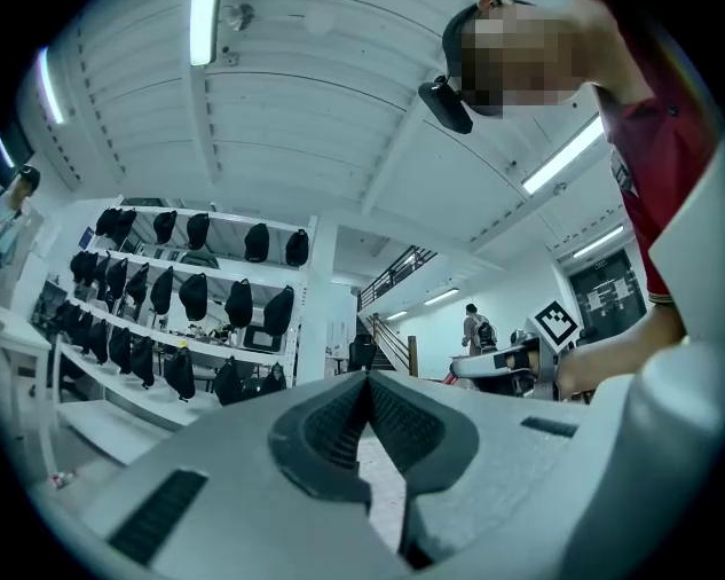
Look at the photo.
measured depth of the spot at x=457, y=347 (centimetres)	389.9
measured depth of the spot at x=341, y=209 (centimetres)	200.5
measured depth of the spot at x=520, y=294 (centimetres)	271.2
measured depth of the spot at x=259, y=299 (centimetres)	120.7
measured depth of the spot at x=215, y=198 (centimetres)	177.3
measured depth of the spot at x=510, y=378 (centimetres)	18.9
